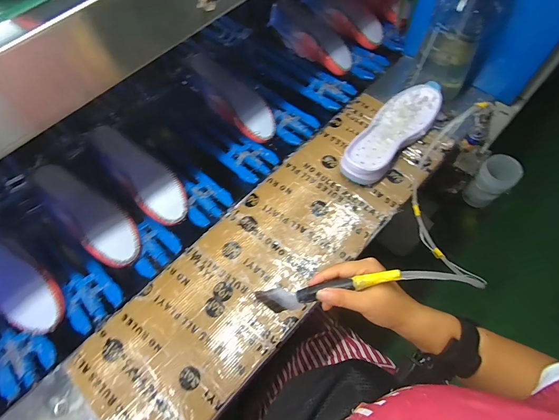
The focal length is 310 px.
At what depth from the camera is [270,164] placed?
2.352 feet

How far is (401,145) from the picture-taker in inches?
24.80

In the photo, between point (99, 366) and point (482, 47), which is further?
point (482, 47)

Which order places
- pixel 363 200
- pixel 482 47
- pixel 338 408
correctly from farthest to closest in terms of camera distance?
pixel 482 47, pixel 363 200, pixel 338 408

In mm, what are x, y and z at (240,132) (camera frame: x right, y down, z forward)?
(-93, -185, 747)

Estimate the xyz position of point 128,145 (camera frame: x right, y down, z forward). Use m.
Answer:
(-0.317, -0.135, 0.653)

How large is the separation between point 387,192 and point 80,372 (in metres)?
0.61

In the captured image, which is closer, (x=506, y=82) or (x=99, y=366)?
(x=99, y=366)

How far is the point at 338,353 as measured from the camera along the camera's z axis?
2.314ft

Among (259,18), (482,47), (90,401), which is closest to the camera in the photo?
(90,401)

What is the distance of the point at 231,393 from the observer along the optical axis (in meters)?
0.47

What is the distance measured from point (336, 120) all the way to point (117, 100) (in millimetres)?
544

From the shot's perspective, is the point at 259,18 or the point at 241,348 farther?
the point at 259,18

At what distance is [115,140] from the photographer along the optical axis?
0.64m

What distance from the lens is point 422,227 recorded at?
572 millimetres

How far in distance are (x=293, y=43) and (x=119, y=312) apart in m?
0.78

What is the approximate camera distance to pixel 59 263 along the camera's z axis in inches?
24.77

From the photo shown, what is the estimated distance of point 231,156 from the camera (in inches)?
28.72

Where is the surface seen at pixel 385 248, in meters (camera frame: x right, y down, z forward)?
(0.476, 0.174, 1.401)

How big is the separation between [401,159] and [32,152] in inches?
34.90

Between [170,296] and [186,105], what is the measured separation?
501mm

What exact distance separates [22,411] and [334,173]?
0.65 m

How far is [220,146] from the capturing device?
29.46 inches
